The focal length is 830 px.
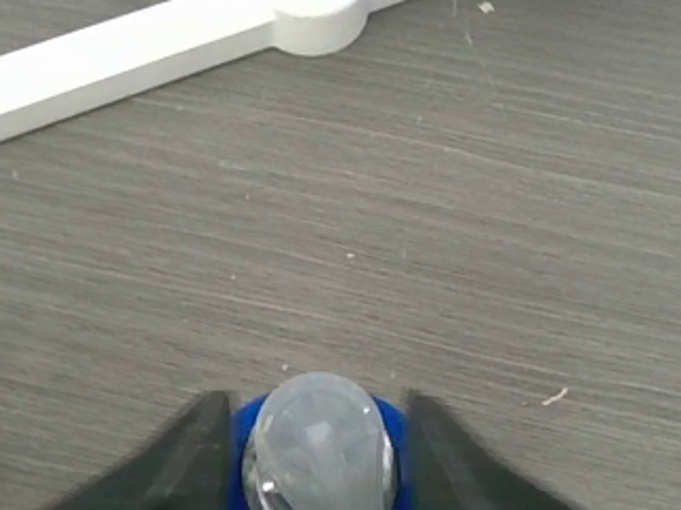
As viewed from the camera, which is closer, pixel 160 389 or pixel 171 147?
pixel 160 389

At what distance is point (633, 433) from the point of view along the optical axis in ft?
1.031

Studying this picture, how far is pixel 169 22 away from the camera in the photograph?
0.384 meters

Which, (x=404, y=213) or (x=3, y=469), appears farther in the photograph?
(x=404, y=213)

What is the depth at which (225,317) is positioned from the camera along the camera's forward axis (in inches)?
13.16

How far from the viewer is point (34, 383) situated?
31.7cm

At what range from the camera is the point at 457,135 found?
0.386m

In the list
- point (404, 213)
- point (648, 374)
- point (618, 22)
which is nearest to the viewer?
point (648, 374)

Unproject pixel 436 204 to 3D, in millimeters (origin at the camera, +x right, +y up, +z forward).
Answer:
(42, 22, 366)

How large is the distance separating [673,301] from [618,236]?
0.036 meters

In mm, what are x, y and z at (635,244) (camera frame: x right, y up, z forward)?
(127, 4, 358)

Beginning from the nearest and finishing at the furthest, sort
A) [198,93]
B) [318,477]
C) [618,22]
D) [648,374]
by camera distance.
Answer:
[318,477]
[648,374]
[198,93]
[618,22]

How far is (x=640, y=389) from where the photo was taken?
0.324 meters

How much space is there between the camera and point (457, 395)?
1.049 feet

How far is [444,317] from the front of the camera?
337mm

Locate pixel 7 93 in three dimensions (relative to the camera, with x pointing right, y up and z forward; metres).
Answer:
(-0.144, 0.070, 0.360)

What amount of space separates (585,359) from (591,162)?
0.099 m

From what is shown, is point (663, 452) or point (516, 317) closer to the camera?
point (663, 452)

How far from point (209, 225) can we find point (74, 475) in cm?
11.8

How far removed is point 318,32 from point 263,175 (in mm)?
75

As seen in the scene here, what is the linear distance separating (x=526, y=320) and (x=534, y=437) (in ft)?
0.165

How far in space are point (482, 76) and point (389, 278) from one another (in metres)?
0.122

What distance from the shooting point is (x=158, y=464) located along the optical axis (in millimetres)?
105
